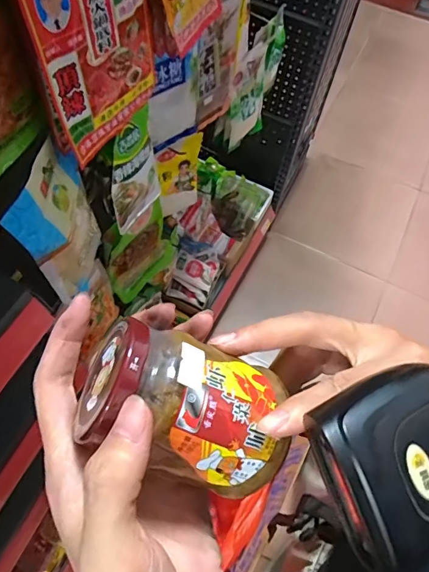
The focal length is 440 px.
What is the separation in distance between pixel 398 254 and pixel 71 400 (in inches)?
62.12

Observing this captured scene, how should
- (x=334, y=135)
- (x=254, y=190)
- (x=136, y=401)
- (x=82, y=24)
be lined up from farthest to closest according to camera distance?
(x=334, y=135)
(x=254, y=190)
(x=82, y=24)
(x=136, y=401)

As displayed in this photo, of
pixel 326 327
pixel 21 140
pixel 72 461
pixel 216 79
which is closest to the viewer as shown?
pixel 72 461

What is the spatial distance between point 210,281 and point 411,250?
2.727ft

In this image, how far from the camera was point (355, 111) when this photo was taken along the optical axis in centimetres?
184.9

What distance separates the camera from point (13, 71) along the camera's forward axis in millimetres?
397

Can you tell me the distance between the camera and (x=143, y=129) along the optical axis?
596 mm

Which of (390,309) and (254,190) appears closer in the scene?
(254,190)

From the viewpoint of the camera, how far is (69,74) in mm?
415

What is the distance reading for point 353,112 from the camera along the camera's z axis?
1.85 m

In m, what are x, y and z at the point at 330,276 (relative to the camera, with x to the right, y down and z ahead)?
(0.401, -0.033, 1.517)

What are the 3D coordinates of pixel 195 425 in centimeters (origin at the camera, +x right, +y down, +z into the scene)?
(-0.8, 6.0, 18.6)

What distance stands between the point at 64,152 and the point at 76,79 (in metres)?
0.09

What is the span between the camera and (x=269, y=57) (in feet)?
3.40

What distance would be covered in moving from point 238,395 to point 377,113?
6.379 feet

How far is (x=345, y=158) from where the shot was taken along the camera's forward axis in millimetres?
1740

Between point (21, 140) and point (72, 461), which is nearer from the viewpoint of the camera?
point (72, 461)

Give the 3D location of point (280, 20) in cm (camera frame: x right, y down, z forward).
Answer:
(14.7, -59.2, 98.3)

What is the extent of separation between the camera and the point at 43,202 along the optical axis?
1.518ft

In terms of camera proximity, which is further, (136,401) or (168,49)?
(168,49)

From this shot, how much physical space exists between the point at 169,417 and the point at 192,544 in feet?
0.24

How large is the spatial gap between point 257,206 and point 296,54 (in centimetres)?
44.6

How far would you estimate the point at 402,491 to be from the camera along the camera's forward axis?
0.17m
